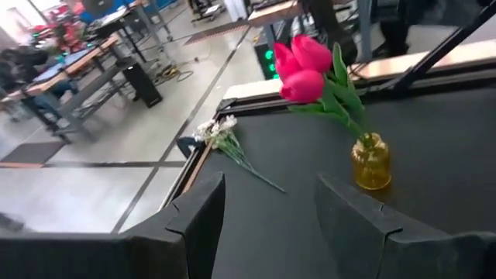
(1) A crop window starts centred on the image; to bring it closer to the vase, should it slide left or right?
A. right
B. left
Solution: A.
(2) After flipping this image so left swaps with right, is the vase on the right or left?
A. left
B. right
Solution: A.
